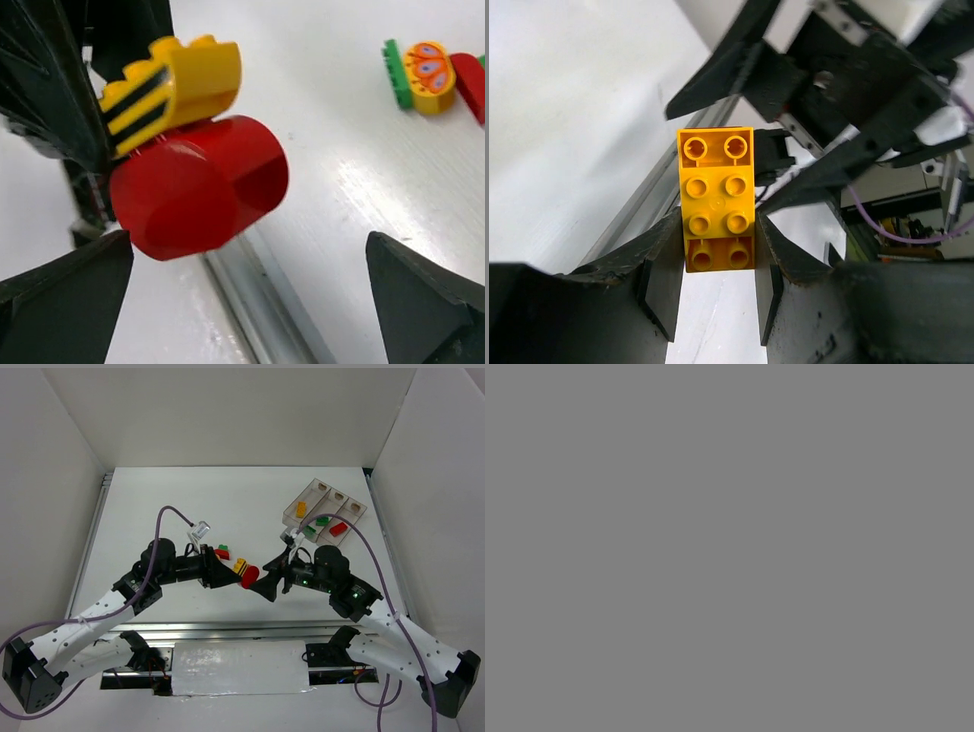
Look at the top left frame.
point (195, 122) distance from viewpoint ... 13.6 cm.
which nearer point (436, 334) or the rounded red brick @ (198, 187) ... Point (436, 334).
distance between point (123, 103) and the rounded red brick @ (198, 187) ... 3.8 cm.
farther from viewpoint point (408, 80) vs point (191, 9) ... Point (191, 9).
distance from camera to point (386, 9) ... 45.1 cm.
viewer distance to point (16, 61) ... 15.2 cm.
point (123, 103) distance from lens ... 13.6 cm.
